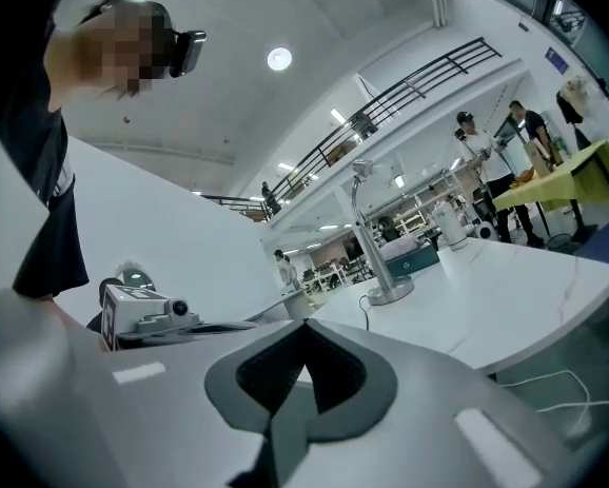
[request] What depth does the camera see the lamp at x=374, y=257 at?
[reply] 46.5 centimeters
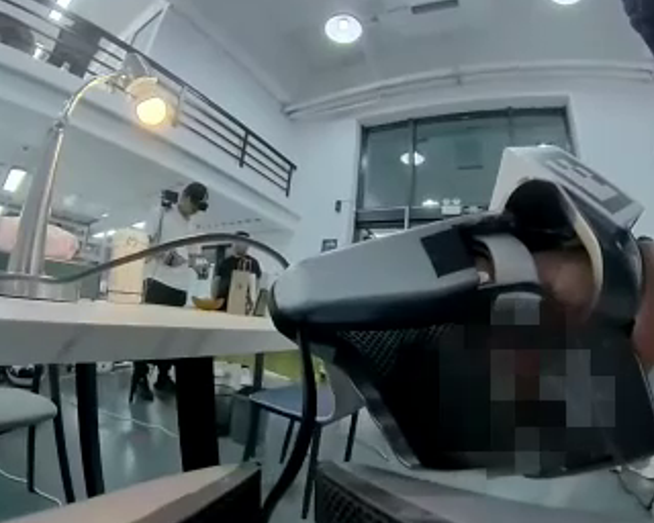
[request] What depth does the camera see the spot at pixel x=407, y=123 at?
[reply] 544.6 centimeters
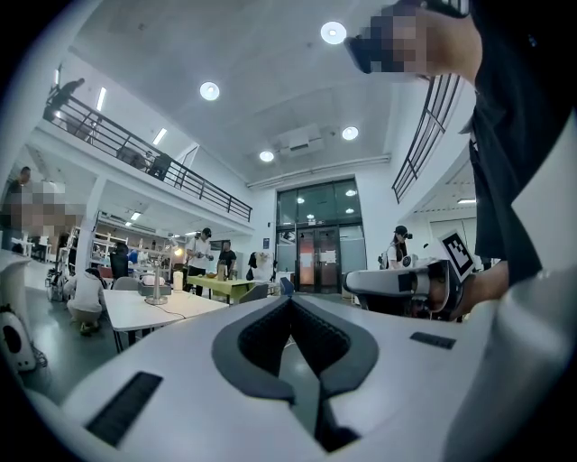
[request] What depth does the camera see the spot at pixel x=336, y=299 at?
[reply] 381.6 centimeters
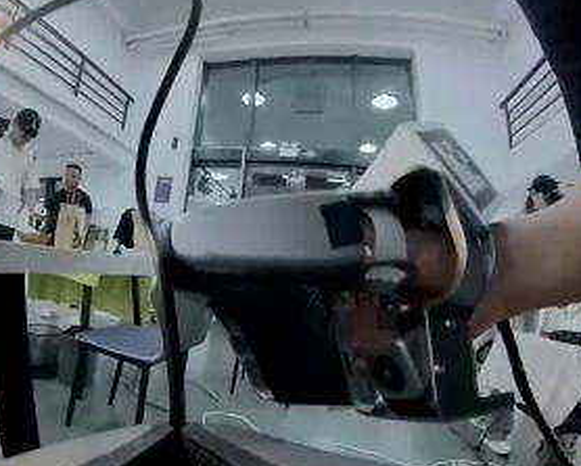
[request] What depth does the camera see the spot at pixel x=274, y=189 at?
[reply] 500.2 centimeters
